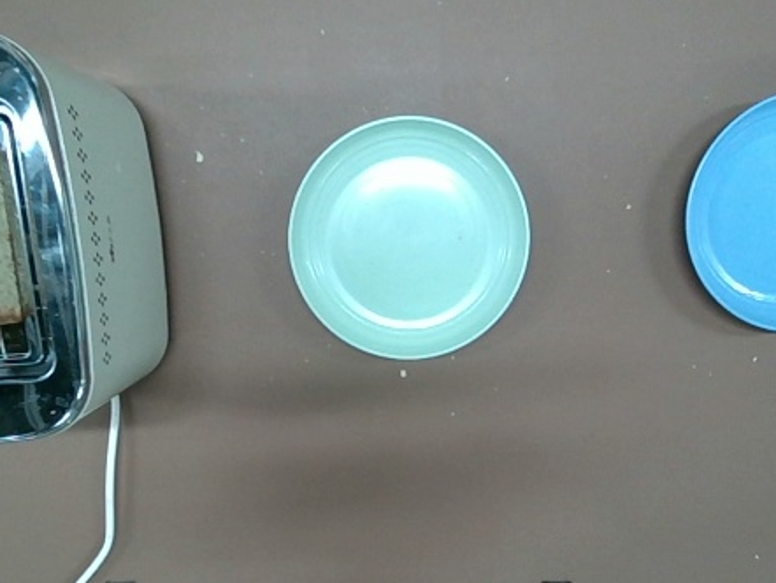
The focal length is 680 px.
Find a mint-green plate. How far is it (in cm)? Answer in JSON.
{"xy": [408, 222], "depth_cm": 57.5}
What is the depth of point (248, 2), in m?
0.549
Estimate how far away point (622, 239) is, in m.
0.582
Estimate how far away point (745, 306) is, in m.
0.578
